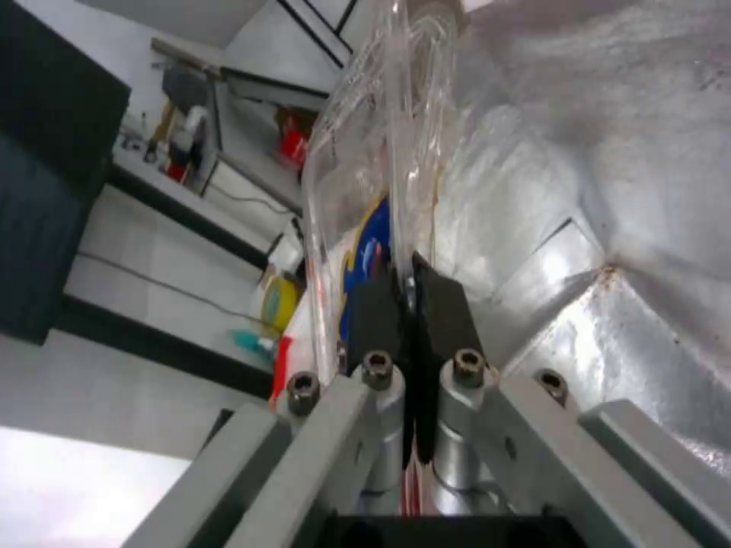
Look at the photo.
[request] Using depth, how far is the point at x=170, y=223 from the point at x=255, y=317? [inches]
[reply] About 16.5in
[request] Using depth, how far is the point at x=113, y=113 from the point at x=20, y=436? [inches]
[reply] About 27.1in
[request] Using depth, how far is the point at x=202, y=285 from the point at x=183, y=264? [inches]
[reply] About 3.1in
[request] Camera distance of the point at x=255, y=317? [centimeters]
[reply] About 119.8cm
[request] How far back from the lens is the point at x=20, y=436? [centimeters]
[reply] About 65.2cm
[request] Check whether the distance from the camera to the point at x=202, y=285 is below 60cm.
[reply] No
